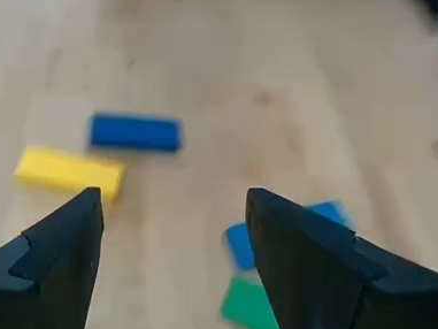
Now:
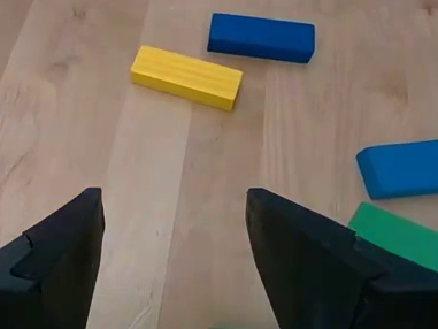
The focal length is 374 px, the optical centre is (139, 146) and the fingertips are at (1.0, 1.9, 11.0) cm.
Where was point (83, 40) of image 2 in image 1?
out of view
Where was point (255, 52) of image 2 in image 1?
[132, 145]
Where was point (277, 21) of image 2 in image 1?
[148, 118]
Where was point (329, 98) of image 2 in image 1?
[197, 184]
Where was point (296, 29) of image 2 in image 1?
[164, 125]
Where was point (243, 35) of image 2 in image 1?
[120, 130]
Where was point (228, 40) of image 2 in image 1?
[108, 135]
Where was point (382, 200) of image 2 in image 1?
[249, 272]
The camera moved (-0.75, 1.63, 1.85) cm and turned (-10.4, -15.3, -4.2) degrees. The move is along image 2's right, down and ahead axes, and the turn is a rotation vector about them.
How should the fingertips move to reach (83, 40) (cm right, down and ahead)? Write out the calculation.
Match in image 1: out of view, so can't triangulate
Depth by eye ≈ 28.1 cm
Right of the camera = (x - centre x) × depth / focal length = (83 - 139) × 28.1 / 374 = -4.2 cm
Down from the camera = (y - centre y) × depth / focal length = (40 - 146) × 28.1 / 374 = -8.0 cm
Offset = (right, down, depth) - fingertips = (-4.2, -8.0, 28.1) - (1.0, 1.9, 11.0) = (-5.2, -9.9, 17.1) cm
If I closed now, would that point be between the fingertips? no
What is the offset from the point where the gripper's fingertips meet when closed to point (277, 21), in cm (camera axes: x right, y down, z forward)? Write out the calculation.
Match in image 1: (148, 118)
Lens distortion: small, but there's too little parallax to triangulate reliably
Depth by eye ≈ 26.0 cm
Right of the camera = (x - centre x) × depth / focal length = (277 - 139) × 26.0 / 374 = 9.6 cm
Down from the camera = (y - centre y) × depth / focal length = (21 - 146) × 26.0 / 374 = -8.7 cm
Offset = (right, down, depth) - fingertips = (9.6, -8.7, 26.0) - (1.0, 1.9, 11.0) = (8.6, -10.6, 15.0) cm
If I closed now, would that point be between the fingertips? no
